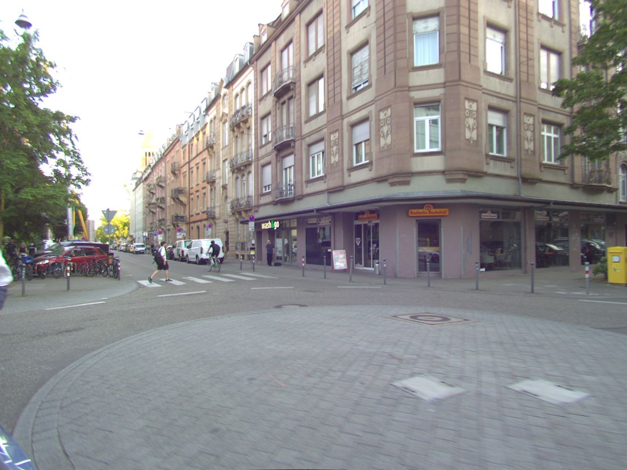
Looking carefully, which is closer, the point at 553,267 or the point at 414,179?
the point at 414,179

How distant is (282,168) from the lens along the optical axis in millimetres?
26234

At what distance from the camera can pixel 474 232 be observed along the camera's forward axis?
627 inches

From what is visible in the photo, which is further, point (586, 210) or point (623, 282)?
point (586, 210)

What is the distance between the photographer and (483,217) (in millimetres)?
16241

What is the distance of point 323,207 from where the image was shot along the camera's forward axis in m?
21.4

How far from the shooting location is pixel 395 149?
54.0 ft

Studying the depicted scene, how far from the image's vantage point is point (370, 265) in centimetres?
2045

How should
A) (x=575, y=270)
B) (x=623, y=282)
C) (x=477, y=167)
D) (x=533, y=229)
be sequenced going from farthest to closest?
(x=575, y=270)
(x=533, y=229)
(x=477, y=167)
(x=623, y=282)

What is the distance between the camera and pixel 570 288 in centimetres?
1318

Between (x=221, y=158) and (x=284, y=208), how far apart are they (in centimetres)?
1480

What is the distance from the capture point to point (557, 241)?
789 inches

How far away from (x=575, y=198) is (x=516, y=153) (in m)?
4.93

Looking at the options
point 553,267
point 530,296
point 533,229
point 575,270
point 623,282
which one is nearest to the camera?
point 530,296

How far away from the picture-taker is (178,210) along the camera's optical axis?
5439 cm

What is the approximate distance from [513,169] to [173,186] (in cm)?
5050

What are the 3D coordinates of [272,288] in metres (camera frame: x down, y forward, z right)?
(1.81, 13.53, -1.43)

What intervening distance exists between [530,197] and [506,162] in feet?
6.21

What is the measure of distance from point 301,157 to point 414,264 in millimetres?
10577

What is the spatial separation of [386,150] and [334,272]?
6484 mm

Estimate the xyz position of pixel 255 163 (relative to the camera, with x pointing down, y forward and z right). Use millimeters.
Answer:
(-5308, 29841, -4476)

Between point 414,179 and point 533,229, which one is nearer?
point 414,179

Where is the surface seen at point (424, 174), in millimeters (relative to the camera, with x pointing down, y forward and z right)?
(-2427, 16170, 4527)
